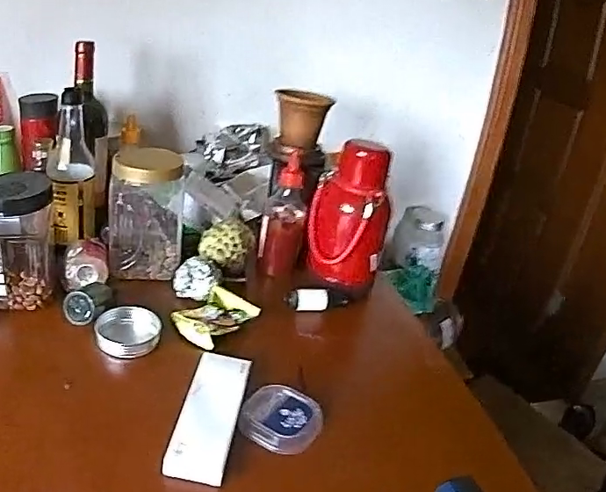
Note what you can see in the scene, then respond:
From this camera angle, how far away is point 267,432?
0.471m

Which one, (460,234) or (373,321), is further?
(460,234)

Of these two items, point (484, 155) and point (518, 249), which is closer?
point (484, 155)

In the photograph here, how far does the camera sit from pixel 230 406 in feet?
1.590

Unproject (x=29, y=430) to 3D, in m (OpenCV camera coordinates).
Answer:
(-0.249, 0.165, 0.427)

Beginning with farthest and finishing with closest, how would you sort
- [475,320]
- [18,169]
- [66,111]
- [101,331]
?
[475,320]
[18,169]
[66,111]
[101,331]

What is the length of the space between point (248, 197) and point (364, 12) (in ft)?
1.321

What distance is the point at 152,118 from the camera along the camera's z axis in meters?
0.891

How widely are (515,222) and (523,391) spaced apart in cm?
66.2

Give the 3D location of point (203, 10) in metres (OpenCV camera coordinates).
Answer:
(-0.149, -0.395, 0.829)

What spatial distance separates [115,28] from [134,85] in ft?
0.348

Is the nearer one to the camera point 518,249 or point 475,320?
point 518,249

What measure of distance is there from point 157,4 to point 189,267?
45.8 cm

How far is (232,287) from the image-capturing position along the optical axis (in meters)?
0.705

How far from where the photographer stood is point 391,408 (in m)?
0.553

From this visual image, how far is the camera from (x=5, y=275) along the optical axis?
55.1cm

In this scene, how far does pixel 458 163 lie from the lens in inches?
44.65

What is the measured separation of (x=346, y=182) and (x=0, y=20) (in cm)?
60.1

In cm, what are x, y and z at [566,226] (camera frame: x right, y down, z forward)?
(95.1, -10.0, 177.8)

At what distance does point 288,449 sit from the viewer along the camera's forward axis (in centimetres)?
46.9

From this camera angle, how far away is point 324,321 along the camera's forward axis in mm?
674

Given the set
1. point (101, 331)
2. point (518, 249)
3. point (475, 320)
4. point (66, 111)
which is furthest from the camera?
point (475, 320)

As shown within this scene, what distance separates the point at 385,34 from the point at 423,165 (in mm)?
291
